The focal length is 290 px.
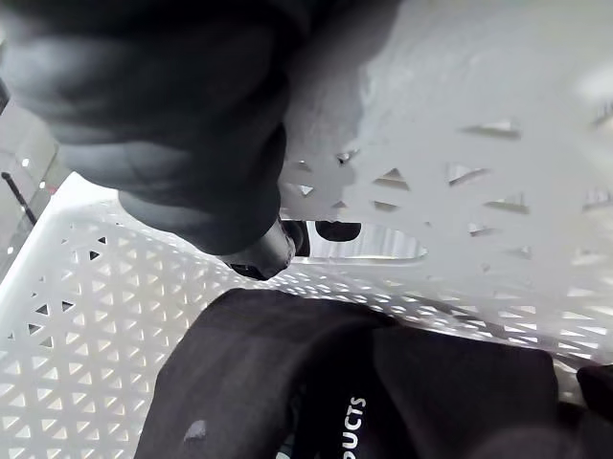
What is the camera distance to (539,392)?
0.412 feet

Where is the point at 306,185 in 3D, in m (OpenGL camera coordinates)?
(0.002, 0.015, -0.078)

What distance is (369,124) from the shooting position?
0.173 ft

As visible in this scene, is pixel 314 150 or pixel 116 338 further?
pixel 116 338

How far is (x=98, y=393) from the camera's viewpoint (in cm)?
18.7

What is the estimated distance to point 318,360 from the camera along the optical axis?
0.146 metres

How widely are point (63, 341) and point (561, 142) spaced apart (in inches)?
9.47

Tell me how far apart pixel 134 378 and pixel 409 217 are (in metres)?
0.218

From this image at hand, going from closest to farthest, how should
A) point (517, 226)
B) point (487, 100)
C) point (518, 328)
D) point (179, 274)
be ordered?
point (487, 100)
point (517, 226)
point (518, 328)
point (179, 274)

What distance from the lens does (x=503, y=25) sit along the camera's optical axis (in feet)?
0.108

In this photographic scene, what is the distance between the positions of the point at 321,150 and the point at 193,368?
6.30 inches

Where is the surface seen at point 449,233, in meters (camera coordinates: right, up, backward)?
(0.038, 0.002, -0.074)

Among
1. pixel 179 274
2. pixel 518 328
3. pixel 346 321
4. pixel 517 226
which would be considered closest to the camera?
pixel 517 226

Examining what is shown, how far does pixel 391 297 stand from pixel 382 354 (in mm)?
34

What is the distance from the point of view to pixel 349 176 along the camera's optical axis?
2.71 inches

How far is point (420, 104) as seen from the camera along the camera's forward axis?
46mm

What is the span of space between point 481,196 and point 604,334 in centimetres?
7.9

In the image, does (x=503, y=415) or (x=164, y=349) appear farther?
(x=164, y=349)

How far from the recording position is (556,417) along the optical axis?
0.393 ft

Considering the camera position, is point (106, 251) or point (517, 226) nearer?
point (517, 226)

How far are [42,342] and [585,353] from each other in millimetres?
270

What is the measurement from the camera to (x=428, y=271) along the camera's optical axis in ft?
0.322

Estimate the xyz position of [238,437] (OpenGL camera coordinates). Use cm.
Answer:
(-2.8, -9.1, -13.3)
